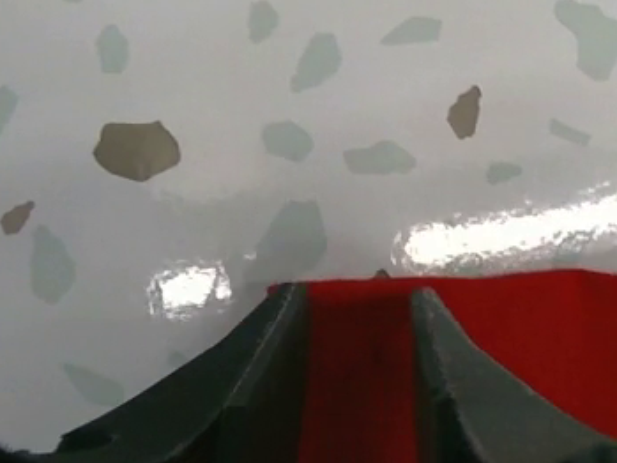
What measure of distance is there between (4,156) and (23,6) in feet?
0.12

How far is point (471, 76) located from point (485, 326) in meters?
0.06

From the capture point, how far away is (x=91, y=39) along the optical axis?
0.16 m

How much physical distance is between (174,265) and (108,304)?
0.055ft

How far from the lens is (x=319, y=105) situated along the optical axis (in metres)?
0.16

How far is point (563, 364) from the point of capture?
157 mm

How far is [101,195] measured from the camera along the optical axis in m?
0.16

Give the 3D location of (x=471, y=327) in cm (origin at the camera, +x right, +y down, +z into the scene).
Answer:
(3.8, 2.2, 15.9)

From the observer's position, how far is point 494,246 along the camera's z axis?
0.16 metres

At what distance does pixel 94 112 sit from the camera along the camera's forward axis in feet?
0.54

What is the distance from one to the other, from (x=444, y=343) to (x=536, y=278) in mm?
62

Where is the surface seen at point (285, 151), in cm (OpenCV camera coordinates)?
(-0.5, -1.9, 16.2)

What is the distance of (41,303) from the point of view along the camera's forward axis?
0.536 feet

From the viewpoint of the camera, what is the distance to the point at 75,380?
16.3cm

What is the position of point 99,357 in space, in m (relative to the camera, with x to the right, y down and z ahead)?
(-0.046, 0.028, 0.163)

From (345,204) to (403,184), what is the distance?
14 mm

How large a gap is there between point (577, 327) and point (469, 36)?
0.07 meters

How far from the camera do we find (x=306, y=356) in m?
0.14
